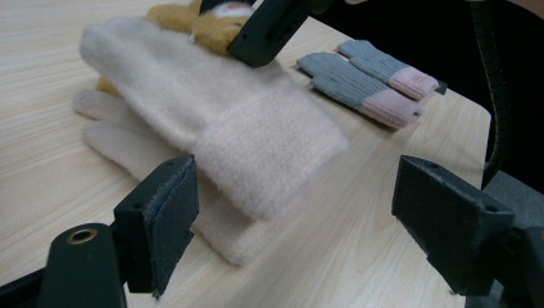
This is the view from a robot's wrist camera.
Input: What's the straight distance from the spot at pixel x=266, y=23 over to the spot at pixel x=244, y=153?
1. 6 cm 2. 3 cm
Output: 1
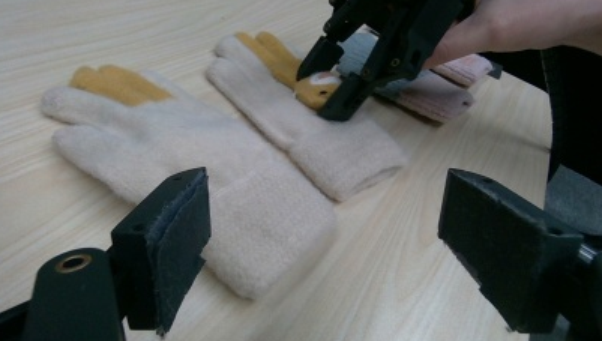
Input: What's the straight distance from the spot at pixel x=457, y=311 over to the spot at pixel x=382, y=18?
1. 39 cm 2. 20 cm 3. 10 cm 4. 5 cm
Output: 2
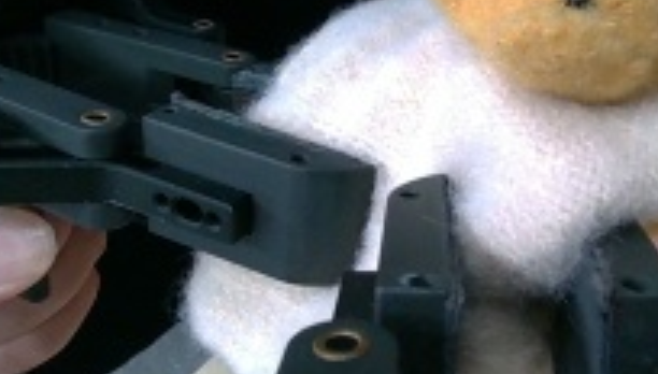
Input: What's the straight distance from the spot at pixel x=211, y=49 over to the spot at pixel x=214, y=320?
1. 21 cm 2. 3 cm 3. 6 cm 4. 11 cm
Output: 3
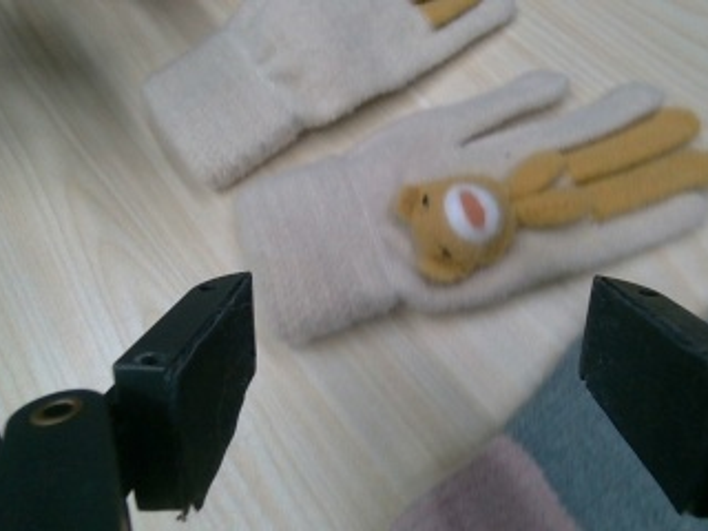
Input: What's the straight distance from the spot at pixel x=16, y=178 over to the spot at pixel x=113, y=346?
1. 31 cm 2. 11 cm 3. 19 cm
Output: 2
